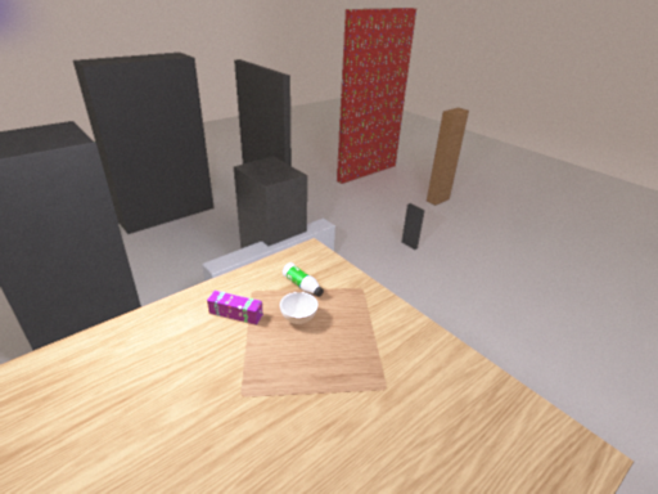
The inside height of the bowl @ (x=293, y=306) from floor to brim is 5 cm.
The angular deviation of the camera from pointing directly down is 56°.
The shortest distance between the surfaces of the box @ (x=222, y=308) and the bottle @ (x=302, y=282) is 14 cm.
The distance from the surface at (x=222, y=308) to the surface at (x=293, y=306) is 19 cm.
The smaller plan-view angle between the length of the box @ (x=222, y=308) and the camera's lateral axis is 16°.
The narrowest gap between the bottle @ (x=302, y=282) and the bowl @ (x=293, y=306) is 4 cm.
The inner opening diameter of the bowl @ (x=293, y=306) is 9 cm.
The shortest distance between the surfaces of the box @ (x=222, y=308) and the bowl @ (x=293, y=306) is 5 cm.
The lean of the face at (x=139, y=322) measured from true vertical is 90°.
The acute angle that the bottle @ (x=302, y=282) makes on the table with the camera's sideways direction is 46°.
